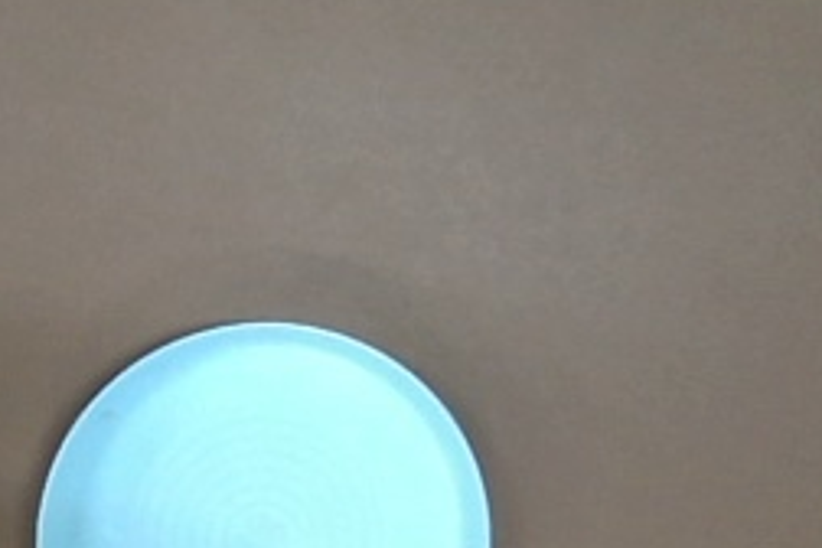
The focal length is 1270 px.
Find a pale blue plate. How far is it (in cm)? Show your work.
Position in the image: (265, 530)
Endpoints: (37, 543), (487, 543)
Size in the image = 487 - 37 = 450 px
Actual size ~ 18.4 cm
Depth = focal length * actual size / size in the image = 1270 * 18.4 / 450 = 51.9 cm
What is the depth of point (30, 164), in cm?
49.9
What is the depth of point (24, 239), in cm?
50.4
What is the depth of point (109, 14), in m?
0.49
